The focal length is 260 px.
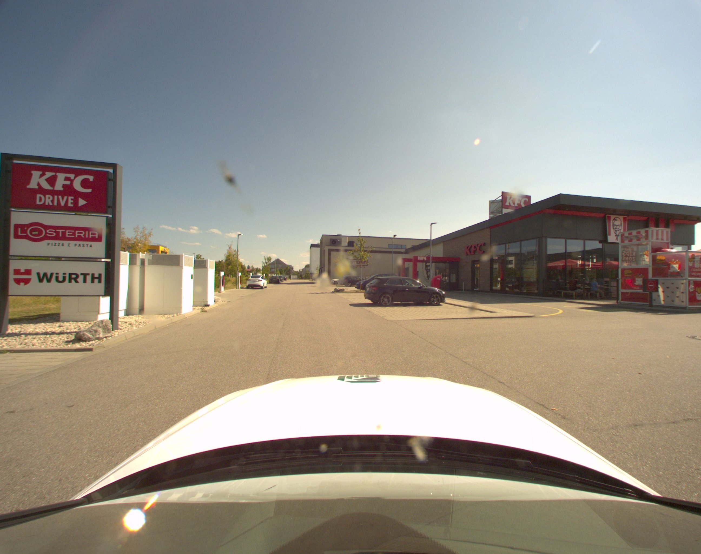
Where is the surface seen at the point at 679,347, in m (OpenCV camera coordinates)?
(7.05, 1.55, 5.70)

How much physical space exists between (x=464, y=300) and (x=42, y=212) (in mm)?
17707

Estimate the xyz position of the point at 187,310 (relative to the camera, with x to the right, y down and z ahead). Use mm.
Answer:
(-6630, 1365, 10320)

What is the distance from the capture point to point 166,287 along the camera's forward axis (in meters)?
9.79

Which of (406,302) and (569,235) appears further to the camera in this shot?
(569,235)

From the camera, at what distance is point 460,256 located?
27285 mm

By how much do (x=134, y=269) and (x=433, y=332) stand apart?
1060 cm

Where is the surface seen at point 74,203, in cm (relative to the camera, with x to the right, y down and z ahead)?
(-715, -180, 668)

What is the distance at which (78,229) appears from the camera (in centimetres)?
667

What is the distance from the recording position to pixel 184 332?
7.40 metres

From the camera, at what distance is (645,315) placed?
1040 centimetres

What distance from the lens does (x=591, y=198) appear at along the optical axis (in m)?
16.8

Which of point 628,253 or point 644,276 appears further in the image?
point 628,253

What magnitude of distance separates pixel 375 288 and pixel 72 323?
1055 centimetres

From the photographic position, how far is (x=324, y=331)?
280 inches

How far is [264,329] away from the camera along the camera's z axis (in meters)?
7.45

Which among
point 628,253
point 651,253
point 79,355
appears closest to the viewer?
point 79,355

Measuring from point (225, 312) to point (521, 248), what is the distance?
20.4 meters

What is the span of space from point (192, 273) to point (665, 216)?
31.3 meters

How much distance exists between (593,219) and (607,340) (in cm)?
1743

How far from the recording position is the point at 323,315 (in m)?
9.80

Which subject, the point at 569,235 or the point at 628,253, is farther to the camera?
the point at 569,235

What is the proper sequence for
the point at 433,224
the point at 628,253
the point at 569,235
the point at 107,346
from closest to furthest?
the point at 107,346
the point at 628,253
the point at 569,235
the point at 433,224
